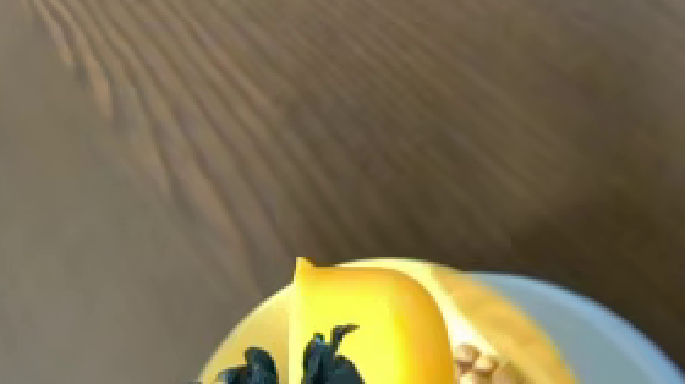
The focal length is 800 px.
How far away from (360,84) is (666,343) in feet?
0.552

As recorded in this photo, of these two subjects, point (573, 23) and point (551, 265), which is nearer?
point (551, 265)

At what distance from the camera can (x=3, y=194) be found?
44.6cm

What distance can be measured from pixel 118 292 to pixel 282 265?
0.294ft

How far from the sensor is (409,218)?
32.4 centimetres

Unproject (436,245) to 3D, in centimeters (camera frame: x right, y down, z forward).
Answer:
(3.5, 2.0, 31.4)

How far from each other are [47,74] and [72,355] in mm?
192

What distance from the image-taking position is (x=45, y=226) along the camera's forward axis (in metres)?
0.418

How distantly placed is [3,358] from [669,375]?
306 millimetres

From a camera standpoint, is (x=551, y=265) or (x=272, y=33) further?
(x=272, y=33)

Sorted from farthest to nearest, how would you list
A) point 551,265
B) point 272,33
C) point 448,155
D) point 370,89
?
point 272,33 > point 370,89 > point 448,155 > point 551,265

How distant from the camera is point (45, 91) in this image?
47.0 centimetres

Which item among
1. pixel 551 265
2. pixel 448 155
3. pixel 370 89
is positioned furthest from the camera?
pixel 370 89

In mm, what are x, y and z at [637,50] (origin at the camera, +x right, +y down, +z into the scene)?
(112, -55, 312)

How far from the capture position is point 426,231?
319 millimetres

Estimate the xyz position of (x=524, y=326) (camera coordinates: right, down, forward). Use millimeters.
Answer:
(43, 32, 199)

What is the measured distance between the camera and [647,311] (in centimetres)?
27.2

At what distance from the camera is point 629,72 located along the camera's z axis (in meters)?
0.310

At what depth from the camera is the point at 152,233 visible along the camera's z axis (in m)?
0.381

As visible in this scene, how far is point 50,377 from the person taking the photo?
0.372 metres

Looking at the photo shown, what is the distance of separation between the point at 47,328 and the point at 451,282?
0.249 meters

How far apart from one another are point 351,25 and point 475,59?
0.230ft
